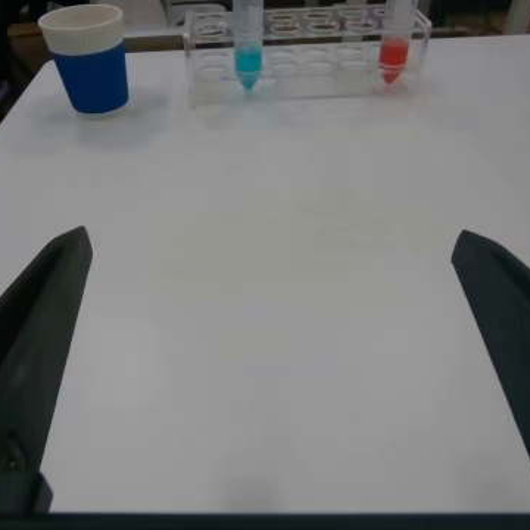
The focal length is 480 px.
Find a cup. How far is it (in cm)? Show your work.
Pixel: (84, 34)
Edge pixels: (56, 63), (123, 59)
Size in pixels = √((123 − 56)² + (63 − 59)²) = 67 px
Real size ≈ 6.2 cm
Distance = focal length × real size ÷ size in pixels = 480 × 6.2 ÷ 67 = 44.4 cm
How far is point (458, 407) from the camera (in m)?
0.240
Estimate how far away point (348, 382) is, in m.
0.253
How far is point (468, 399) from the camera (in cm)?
24.2
